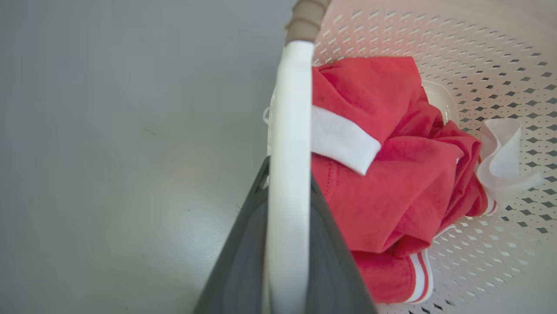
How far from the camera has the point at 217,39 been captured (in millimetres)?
201

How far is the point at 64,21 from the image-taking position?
171mm

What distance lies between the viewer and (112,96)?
18.5 cm

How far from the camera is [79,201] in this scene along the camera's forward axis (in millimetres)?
187

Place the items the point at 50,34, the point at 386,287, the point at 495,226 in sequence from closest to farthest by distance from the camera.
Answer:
the point at 386,287
the point at 50,34
the point at 495,226

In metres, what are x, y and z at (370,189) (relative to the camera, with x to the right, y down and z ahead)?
(0.053, 0.023, 0.120)

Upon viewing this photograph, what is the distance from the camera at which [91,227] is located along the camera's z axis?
0.626 feet

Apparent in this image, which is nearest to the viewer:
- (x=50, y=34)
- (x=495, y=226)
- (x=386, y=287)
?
(x=386, y=287)

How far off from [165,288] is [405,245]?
0.228 m

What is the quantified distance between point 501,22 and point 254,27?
205mm

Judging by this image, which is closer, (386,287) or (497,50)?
(386,287)

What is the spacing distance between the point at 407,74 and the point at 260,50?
135mm

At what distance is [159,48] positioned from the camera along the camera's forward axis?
0.190 m

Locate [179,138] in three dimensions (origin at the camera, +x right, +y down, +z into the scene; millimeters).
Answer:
(-94, -11, 201)

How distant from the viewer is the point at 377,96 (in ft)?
0.445

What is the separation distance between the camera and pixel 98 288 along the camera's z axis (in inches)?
7.77

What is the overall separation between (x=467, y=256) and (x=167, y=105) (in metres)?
0.318

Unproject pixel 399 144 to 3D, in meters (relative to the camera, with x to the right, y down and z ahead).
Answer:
(0.083, -0.004, 0.144)

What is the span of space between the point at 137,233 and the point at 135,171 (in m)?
0.061

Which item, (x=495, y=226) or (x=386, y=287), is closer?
(x=386, y=287)

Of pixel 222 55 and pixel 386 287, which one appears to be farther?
pixel 222 55

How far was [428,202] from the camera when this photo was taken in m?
0.135

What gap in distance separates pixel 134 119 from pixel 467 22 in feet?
0.934
